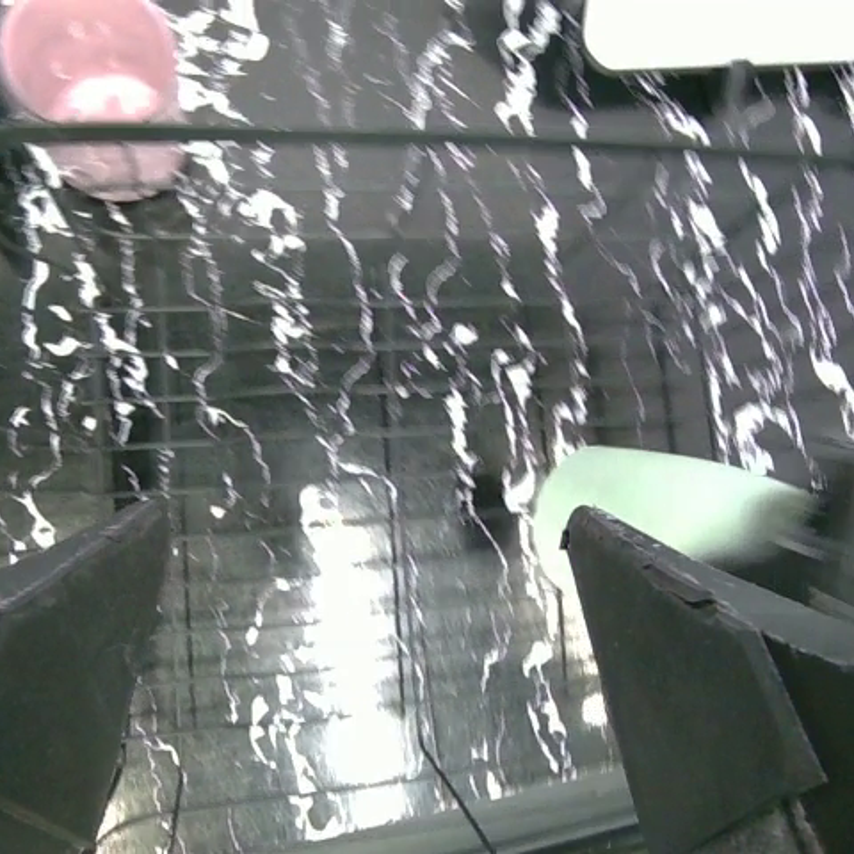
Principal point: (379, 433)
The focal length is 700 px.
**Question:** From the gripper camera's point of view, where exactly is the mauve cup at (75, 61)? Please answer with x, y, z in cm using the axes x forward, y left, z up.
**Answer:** 38.8, 17.2, 21.1

